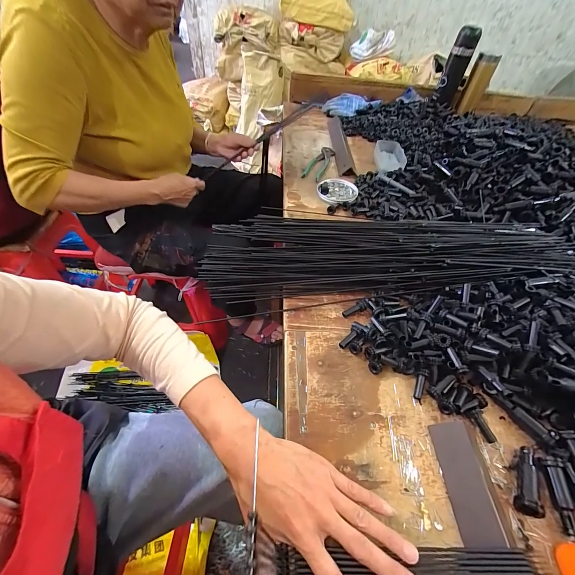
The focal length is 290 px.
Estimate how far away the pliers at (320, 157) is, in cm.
72.7
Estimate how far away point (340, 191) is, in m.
0.634
